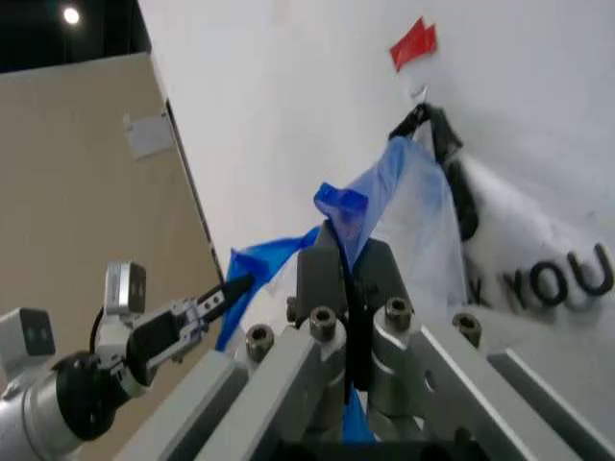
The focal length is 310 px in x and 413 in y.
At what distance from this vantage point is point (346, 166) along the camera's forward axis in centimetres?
49.7

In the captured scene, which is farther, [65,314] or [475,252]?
[65,314]

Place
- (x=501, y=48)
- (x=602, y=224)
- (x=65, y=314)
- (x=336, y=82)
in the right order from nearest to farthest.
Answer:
(x=602, y=224) < (x=501, y=48) < (x=336, y=82) < (x=65, y=314)

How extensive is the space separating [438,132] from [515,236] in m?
0.11

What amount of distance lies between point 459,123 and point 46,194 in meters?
2.28

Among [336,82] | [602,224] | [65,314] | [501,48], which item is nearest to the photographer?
[602,224]

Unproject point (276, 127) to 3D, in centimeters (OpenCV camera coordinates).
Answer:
(-5.3, -15.5, 60.6)

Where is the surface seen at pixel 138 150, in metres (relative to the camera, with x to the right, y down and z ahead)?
(-1.127, -0.425, 2.119)

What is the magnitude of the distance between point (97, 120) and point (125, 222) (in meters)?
0.53

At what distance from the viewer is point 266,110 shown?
24.17 inches

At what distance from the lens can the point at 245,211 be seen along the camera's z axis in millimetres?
777

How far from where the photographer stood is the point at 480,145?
33.9 cm

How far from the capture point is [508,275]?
0.30m

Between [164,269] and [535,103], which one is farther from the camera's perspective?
[164,269]

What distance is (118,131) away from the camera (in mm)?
2077

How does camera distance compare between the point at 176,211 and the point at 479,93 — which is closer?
the point at 479,93

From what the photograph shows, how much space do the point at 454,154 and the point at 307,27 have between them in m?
0.28

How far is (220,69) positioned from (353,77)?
0.38 metres

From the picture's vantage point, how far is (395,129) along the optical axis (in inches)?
16.33

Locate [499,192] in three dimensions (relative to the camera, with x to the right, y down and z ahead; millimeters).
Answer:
(194, -30, 304)

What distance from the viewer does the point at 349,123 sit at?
472 mm

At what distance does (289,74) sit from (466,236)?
357mm

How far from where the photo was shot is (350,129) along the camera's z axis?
47.3 centimetres
